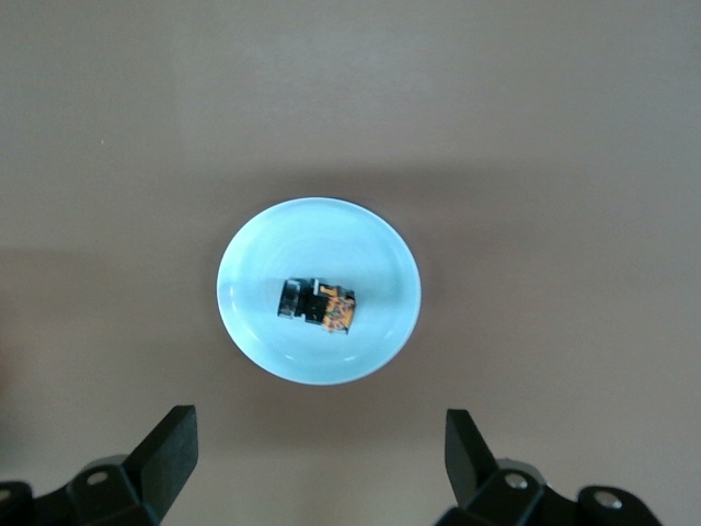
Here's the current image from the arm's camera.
**Question:** Looking at this photo, what's the depth of the spot at x=320, y=503?
**Answer:** 48.5 cm

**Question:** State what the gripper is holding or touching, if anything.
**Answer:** The gripper is not holding or touching anything.

**Question:** How far does the camera sit from the point at x=319, y=306?
**Answer:** 37.2 cm

**Question:** What's the range from the camera to the spot at x=570, y=263?
**Answer:** 39.6 cm

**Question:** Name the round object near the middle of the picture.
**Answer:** A light blue plate

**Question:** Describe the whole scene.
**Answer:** A round, light blue plate sits on a plain greyish-beige surface, with a small black and orange object resting on it. Two black gripper fingers reach in from the bottom corners of the view.

**Question:** Please report the distance between the lens and the plate at x=257, y=258.
**Answer:** 38.7 cm

